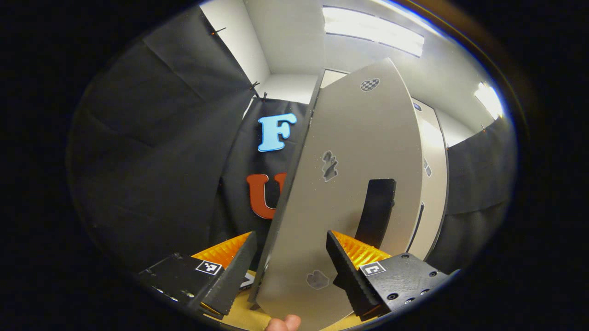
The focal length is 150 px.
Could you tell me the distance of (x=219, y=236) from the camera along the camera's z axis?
0.841m

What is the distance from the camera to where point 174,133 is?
1.615 ft

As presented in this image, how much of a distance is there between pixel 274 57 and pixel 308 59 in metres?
0.537

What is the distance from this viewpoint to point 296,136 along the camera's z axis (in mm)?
1065

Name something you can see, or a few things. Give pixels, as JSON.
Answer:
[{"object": "worktop", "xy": [239, 319]}]

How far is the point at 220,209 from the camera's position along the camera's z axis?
879mm

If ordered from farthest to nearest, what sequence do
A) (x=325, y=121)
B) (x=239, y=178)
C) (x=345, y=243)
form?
(x=239, y=178) > (x=325, y=121) > (x=345, y=243)

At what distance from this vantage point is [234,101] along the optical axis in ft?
2.904

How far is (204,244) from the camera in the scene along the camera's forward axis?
27.62 inches

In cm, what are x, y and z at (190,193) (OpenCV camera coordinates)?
(-57.6, 15.5, 63.5)

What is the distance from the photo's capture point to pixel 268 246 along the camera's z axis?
29.3 centimetres

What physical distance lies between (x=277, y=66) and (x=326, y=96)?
2.237 metres

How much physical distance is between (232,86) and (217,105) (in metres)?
0.198

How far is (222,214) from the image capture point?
88.1 cm

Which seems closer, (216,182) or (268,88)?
(216,182)

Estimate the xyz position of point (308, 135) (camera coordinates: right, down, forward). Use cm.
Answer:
(2.6, -9.0, 35.1)

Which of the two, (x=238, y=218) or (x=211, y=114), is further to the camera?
(x=238, y=218)

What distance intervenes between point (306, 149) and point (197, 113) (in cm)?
66.0
